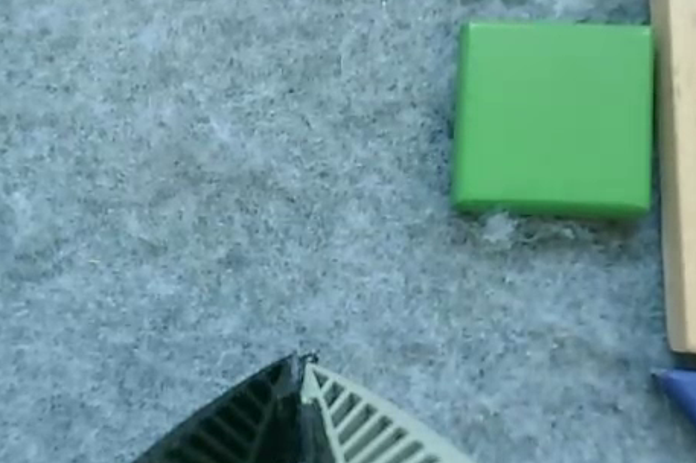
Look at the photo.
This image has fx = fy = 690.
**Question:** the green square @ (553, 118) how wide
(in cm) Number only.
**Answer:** 3.5

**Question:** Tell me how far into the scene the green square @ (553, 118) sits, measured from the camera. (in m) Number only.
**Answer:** 0.124

